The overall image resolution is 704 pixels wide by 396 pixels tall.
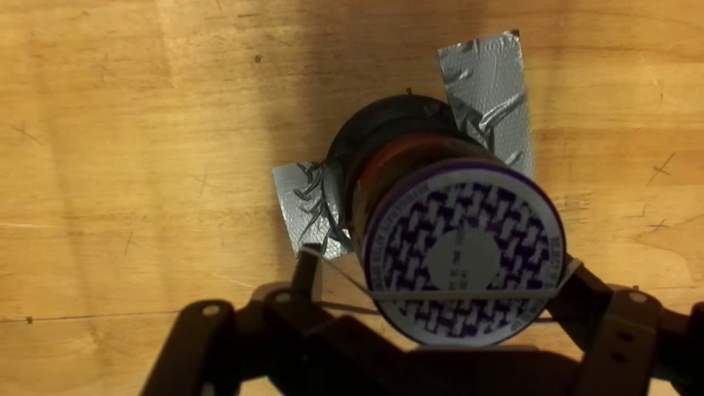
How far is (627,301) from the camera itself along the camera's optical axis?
0.372 ft

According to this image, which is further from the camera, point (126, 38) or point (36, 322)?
point (36, 322)

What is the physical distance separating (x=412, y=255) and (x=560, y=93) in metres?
0.174

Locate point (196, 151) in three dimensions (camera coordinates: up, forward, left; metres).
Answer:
(0.030, 0.252, 0.098)

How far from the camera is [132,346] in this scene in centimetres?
28.6

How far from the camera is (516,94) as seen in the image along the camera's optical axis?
0.248 m

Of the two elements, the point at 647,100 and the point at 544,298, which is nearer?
the point at 544,298

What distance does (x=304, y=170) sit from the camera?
0.257m

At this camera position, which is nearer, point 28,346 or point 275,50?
point 275,50

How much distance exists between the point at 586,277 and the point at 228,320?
11.0 cm

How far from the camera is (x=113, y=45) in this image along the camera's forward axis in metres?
0.235

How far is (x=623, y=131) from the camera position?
0.256m

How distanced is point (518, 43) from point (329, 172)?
137 millimetres

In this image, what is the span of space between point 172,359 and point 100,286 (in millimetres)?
227

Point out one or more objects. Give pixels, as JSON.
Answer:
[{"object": "thin pale rubber band", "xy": [464, 295]}]

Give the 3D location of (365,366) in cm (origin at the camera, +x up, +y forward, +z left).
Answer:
(-3.4, 8.2, -0.2)

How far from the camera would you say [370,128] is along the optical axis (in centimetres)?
23.9

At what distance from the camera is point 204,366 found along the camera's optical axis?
88mm
